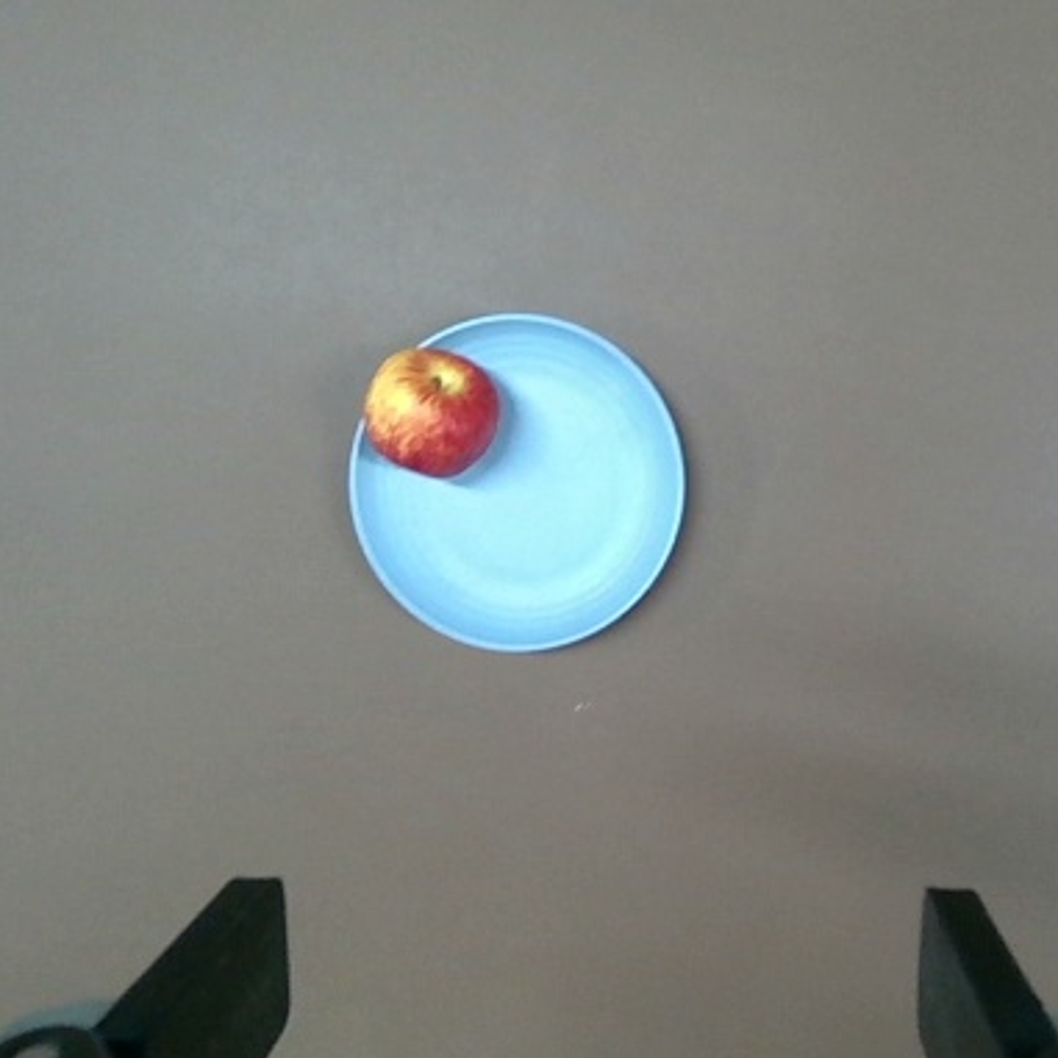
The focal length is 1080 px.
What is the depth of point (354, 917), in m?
0.70
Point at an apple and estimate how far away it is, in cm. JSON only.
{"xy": [431, 409], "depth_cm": 58.5}
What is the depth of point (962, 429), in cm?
65.6
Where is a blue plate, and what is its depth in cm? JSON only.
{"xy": [567, 534], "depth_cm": 66.3}
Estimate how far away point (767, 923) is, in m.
0.69
